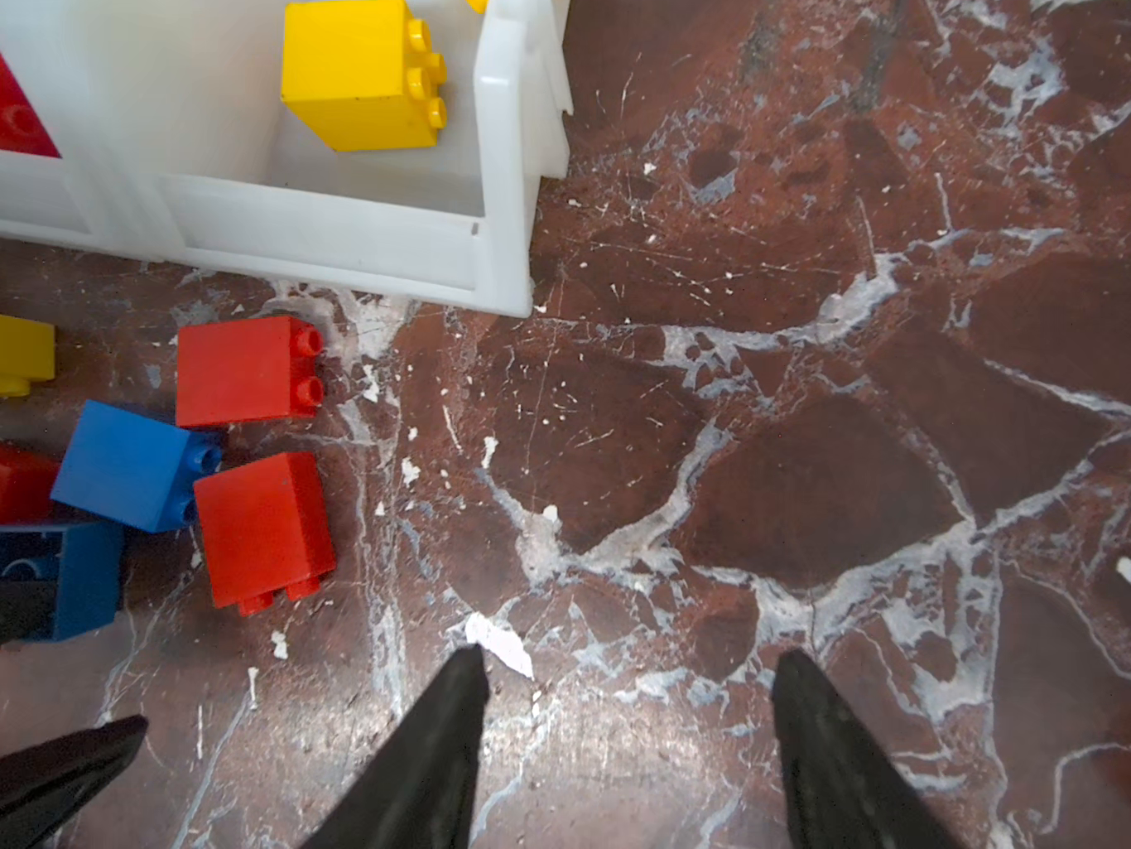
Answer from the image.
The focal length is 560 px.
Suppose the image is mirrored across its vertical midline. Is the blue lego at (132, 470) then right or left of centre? Right.
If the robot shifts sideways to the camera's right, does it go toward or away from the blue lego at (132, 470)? Away from.
